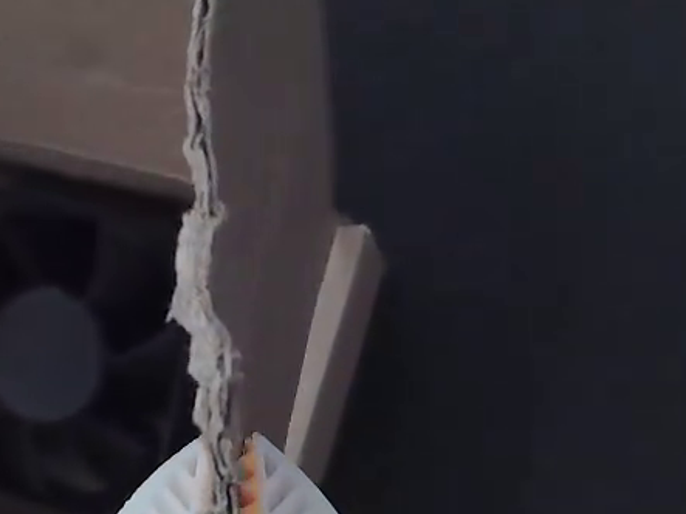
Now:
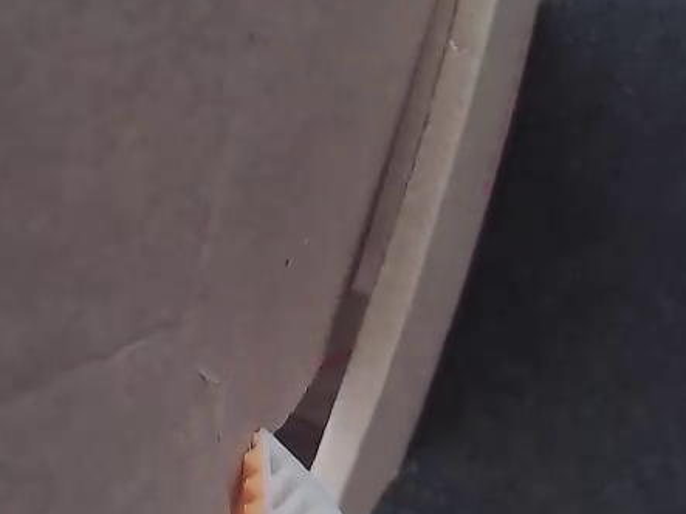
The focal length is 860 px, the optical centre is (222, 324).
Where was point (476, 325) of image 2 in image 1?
out of view
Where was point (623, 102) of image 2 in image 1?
[452, 373]
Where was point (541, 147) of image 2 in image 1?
[379, 411]
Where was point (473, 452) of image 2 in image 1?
out of view
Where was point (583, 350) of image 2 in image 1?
out of view
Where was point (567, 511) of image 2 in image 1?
out of view
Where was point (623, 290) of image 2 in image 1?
out of view
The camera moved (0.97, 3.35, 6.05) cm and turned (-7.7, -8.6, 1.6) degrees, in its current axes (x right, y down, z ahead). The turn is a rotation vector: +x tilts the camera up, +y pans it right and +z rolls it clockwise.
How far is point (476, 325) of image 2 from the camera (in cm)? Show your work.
Match in image 1: out of view, so can't triangulate
Depth ≈ 20.3 cm
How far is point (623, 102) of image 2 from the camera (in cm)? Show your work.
Match in image 1: (452, 373)
Lens distortion: too large to triangulate
Depth ≈ 18.1 cm
